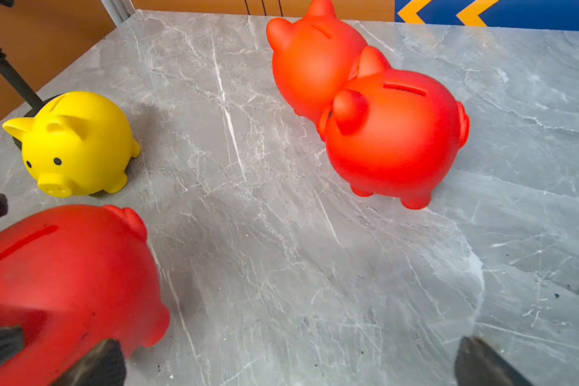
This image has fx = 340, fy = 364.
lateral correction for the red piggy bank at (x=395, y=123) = right
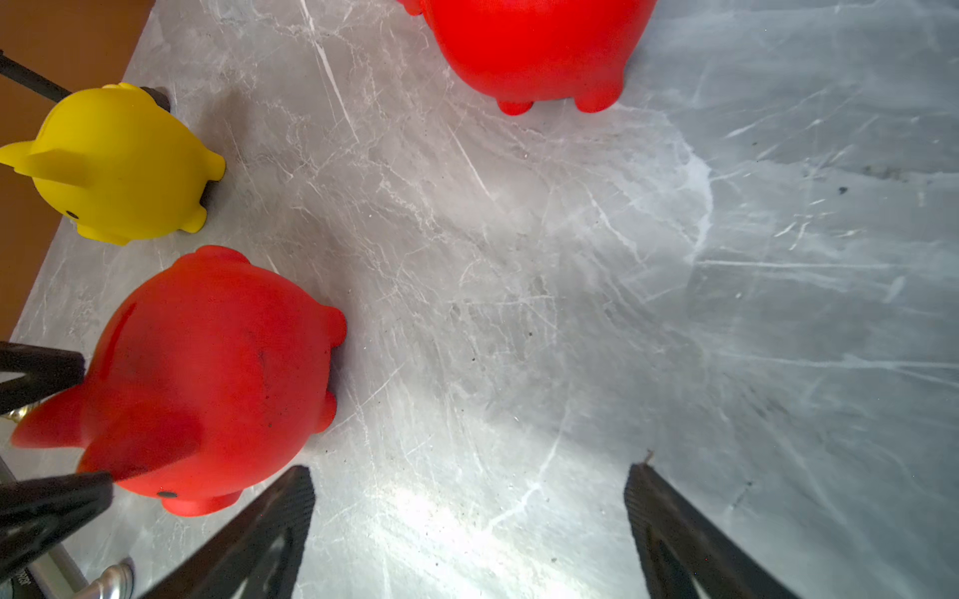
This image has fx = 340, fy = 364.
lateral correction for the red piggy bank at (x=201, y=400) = left
